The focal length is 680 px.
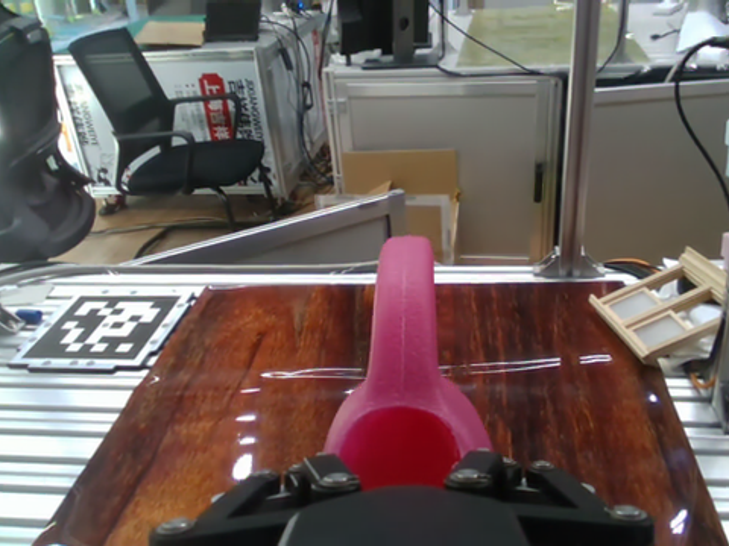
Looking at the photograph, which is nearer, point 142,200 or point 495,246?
point 495,246

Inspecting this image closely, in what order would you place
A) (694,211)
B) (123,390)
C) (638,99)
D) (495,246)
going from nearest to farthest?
(123,390)
(638,99)
(694,211)
(495,246)

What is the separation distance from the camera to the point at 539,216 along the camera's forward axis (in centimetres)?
238.7

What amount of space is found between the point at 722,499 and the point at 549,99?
1783 millimetres

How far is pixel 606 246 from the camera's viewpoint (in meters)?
2.235

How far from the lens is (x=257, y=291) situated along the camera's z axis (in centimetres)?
100.4

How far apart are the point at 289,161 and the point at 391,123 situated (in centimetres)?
151.2

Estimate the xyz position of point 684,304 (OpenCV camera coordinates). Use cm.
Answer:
(38.3, 3.7, 80.0)

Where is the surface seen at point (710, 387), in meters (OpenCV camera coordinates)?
(0.368, 0.122, 0.711)

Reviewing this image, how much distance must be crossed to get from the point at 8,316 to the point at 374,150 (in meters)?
1.568

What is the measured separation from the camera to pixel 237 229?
3.369 metres

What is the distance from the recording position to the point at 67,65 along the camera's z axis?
3400 mm

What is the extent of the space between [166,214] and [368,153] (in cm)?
172.2

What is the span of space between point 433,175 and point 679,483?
1811 mm

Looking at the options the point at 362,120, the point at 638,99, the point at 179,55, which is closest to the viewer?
the point at 638,99

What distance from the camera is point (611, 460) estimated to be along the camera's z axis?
64.9 cm

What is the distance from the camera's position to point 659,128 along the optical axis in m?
2.013

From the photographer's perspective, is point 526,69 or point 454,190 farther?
point 454,190

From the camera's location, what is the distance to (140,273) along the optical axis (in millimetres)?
1087

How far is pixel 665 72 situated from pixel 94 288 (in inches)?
68.81

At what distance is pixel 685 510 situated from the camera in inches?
23.23

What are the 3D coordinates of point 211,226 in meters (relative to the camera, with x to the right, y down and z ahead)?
(-0.763, -0.233, 3.513)

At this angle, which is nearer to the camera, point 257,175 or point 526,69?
point 526,69
